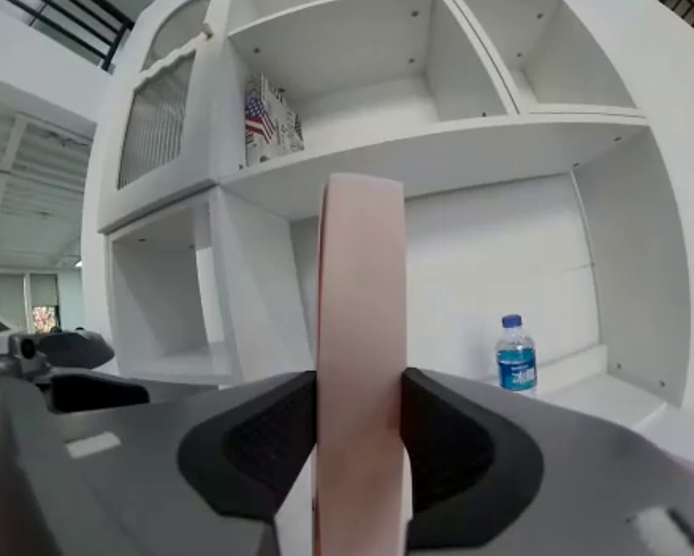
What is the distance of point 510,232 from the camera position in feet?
1.502

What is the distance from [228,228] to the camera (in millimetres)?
301

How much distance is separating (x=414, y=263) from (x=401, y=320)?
433mm

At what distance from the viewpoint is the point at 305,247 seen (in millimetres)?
552

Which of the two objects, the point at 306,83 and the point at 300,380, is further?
the point at 306,83

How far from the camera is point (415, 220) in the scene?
19.86 inches

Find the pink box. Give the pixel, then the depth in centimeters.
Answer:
(357, 328), 9.7 centimeters

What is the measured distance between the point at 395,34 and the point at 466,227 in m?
0.442

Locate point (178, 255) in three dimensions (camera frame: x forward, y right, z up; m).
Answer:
(0.493, -0.389, 0.044)

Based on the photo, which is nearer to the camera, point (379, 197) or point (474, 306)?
point (379, 197)

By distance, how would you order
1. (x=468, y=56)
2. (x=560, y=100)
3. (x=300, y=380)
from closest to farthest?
(x=300, y=380)
(x=468, y=56)
(x=560, y=100)

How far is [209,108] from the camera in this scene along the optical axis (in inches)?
10.73

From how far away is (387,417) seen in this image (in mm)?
95

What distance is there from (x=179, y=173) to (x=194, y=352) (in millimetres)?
351

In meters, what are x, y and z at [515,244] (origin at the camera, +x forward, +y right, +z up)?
(0.456, 0.375, 0.068)

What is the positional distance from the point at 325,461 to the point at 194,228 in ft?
1.394

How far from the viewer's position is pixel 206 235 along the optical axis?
44.0 centimetres

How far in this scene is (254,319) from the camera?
0.327 metres
